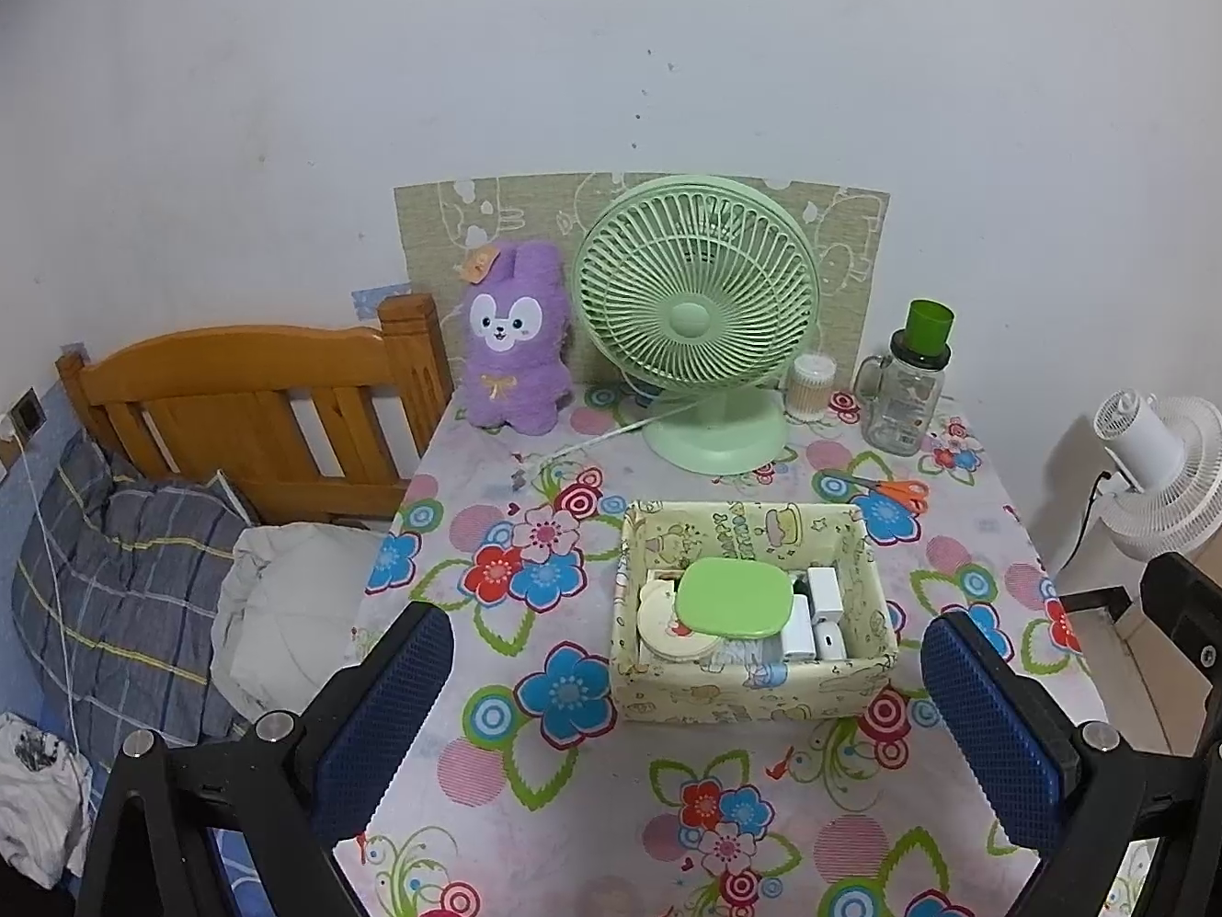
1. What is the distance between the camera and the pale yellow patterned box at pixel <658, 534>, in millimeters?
475
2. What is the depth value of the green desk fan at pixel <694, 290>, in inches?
17.5
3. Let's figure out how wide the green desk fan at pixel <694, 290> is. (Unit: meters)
0.216
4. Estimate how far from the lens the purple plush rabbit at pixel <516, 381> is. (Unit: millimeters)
630
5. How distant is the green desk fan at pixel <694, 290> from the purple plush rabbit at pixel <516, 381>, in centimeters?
27.9
